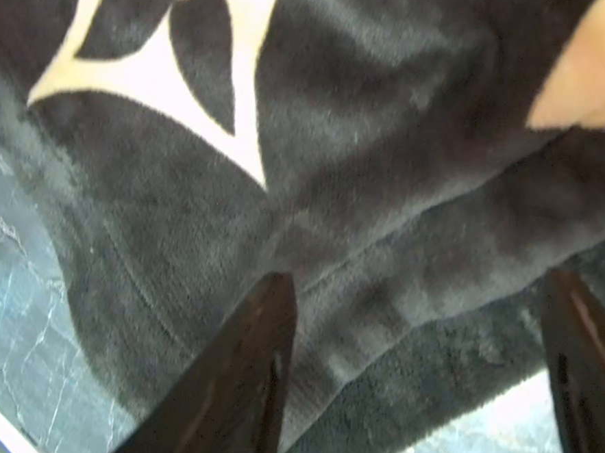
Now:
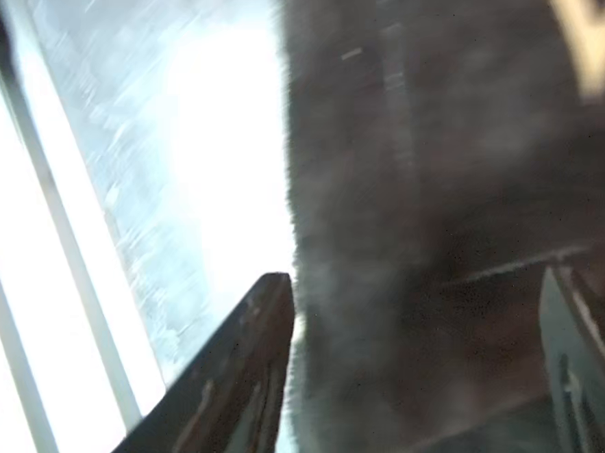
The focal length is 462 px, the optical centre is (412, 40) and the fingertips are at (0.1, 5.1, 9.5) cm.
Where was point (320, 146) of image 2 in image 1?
[95, 331]
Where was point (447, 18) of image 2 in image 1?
[130, 193]
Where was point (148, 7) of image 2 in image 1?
out of view
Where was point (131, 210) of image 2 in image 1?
[35, 420]
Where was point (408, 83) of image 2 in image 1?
[126, 256]
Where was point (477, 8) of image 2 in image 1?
[146, 173]
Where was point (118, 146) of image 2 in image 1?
[8, 378]
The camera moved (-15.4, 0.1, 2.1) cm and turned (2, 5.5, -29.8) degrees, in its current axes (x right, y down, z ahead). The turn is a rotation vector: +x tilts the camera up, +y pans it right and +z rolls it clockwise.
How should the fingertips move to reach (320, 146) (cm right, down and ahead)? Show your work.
In image 1: (95, 331)
Lens distortion: small
With the camera's turn undone = (95, 331) rotated by (-2, -5.5, 29.8) degrees = (-102, 149)
Shift in x = -102 - 320 = -422 px
Pixels from centre = -102 - 412 = -514 px
Depth = (focal length · move right - pixels from centre · move ahead) / shift = (462 · (-15.4) - (-514) · 2.1) / (-422) = (-7114.8 - (-1079.4)) / (-422) = -6035.4 / (-422) = 14.3 cm
Right of the camera ≈ -2.8 cm
Down from the camera ≈ 3.0 cm
From the fingertips = (right, down, depth) - fingertips = (-2.8, 3.0, 14.3) - (0.1, 5.1, 9.5) = (-2.9, -2.1, 4.8) cm
Is that point where the fingertips would close? no
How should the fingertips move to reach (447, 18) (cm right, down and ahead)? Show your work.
In image 1: (130, 193)
Lens distortion: small
With the camera's turn undone = (130, 193) rotated by (-2, -5.5, 29.8) degrees = (17, 36)
Shift in x = 17 - 447 = -430 px
Pixels from centre = 17 - 412 = -395 px
Depth = (focal length · move right - pixels from centre · move ahead) / shift = (462 · (-15.4) - (-395) · 2.1) / (-430) = (-7114.8 - (-829.5)) / (-430) = -6285.3 / (-430) = 14.6 cm
Right of the camera = (x - centre x) · depth / focal length = (447 - 412) · 14.6 / 462 = 1.1 cm
Down from the camera = (y - centre y) · depth / focal length = (18 - 40) · 14.6 / 462 = -0.7 cm
From the fingertips = (right, down, depth) - fingertips = (1.1, -0.7, 14.6) - (0.1, 5.1, 9.5) = (1.0, -5.8, 5.1) cm
Is that point where the fingertips would close? no
